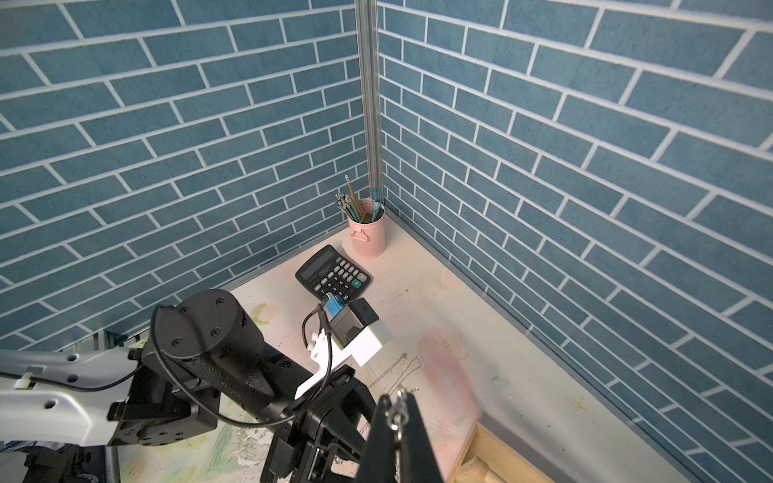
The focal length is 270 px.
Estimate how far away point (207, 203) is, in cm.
58.2
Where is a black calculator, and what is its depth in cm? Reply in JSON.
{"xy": [328, 274], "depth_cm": 66.1}
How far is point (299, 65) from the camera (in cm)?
54.5
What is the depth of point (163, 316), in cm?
22.8
